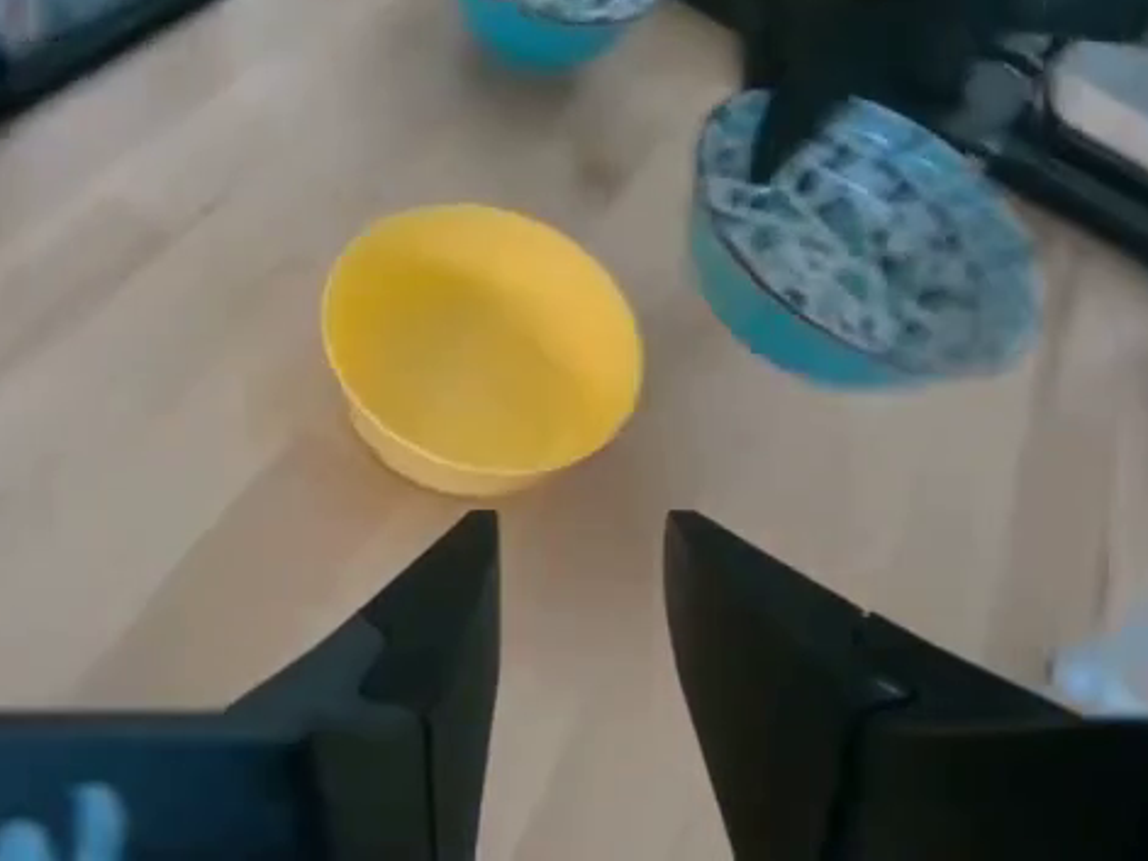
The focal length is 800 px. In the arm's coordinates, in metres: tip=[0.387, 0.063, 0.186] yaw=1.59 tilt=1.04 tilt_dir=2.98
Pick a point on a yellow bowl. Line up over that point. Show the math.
Yellow bowl: pixel (483, 347)
Going straight down, the gripper lands at: (344, 825)
Offset right in the image ≈ 0.035 m
Offset up in the image ≈ 0.194 m
Image right, in the arm's axes = (cos(yaw), sin(yaw)) = (cos(1.59), sin(1.59)) = (-0.019, 1.000)
Image up, in the arm's axes = (-sin(yaw), cos(yaw)) = (-1.000, -0.019)
Move = offset right × image right + offset up × image up = 0.035 × (-0.019, 1.000) + 0.194 × (-1.000, -0.019) = (-0.195, 0.031) m
Target = tip + move = (0.387, 0.063) + (-0.195, 0.031) = (0.192, 0.094) m
Distance to move = √((-0.195)² + 0.031²) = 0.197 m
Already lined up (within 0.02 m)? 0.197 ≥ 0.02, so no
